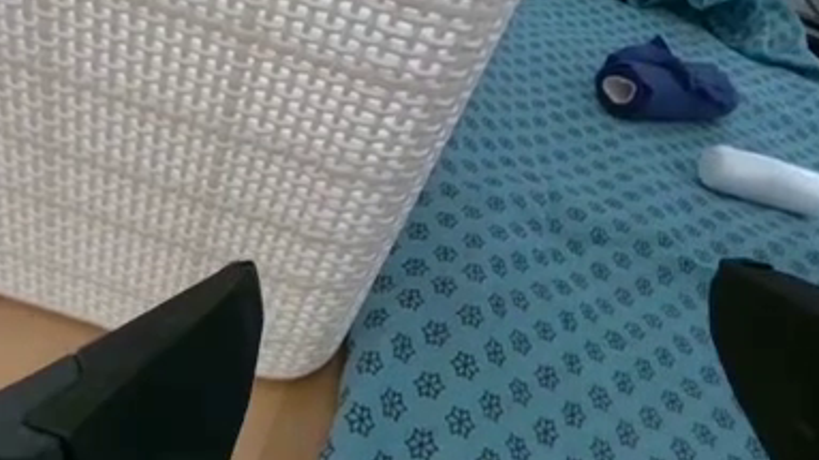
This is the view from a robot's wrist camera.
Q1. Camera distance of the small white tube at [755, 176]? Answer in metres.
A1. about 0.398 metres

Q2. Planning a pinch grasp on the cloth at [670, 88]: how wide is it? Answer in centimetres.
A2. about 4.7 centimetres

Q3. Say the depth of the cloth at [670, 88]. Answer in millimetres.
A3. about 440 millimetres

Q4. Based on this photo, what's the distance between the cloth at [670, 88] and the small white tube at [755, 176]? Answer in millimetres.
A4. about 77 millimetres

